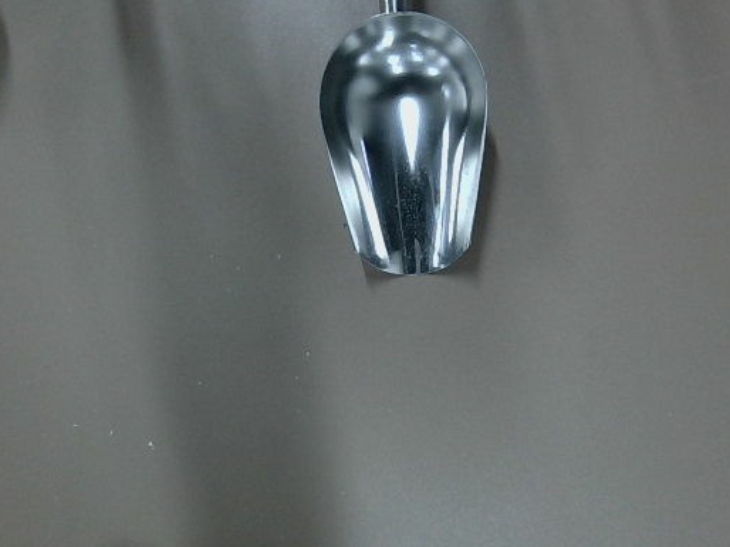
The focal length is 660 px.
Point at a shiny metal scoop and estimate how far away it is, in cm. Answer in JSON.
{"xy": [404, 90], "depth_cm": 37.6}
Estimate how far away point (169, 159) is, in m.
0.42
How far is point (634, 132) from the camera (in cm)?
40.0
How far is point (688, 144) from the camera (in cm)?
39.6
